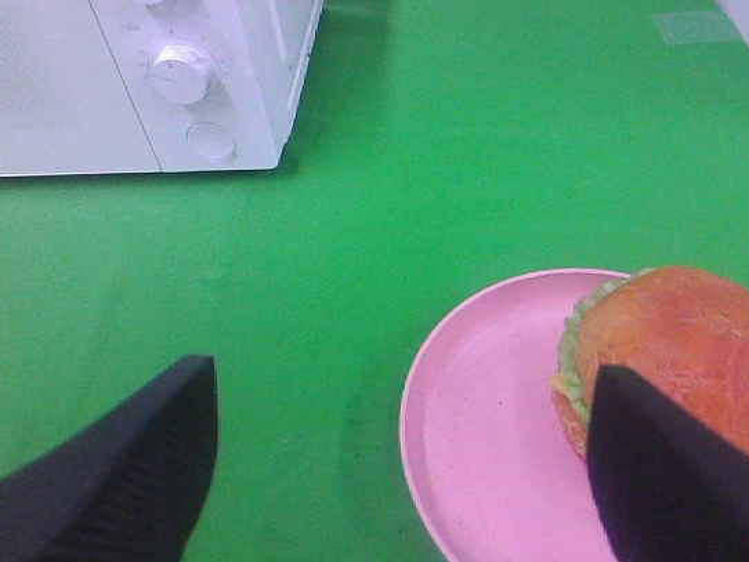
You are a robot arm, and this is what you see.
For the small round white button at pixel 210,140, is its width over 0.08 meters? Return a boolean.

False

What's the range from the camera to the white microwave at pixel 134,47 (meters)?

0.455 meters

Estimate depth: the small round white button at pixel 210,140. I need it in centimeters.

51.0 centimeters

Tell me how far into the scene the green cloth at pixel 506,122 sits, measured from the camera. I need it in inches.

22.6 inches

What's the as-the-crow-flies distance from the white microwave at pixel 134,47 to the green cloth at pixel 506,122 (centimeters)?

28.8 centimeters

